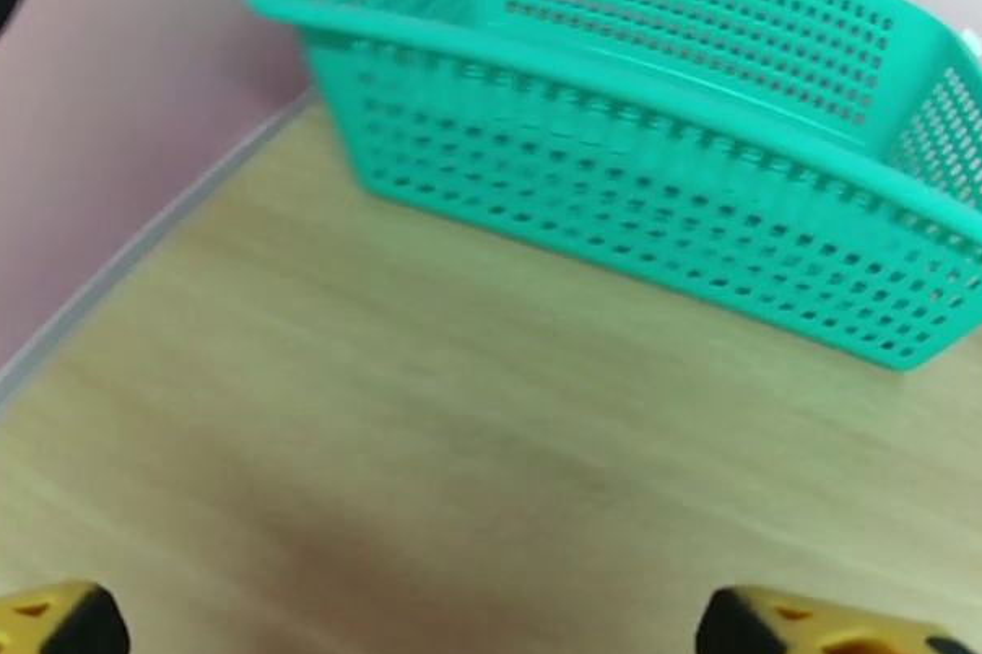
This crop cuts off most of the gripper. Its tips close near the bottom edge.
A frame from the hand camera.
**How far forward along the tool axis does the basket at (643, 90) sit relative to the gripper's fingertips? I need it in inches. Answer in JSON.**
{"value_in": 5}

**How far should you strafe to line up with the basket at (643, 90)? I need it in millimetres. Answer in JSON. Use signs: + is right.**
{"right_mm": 68}

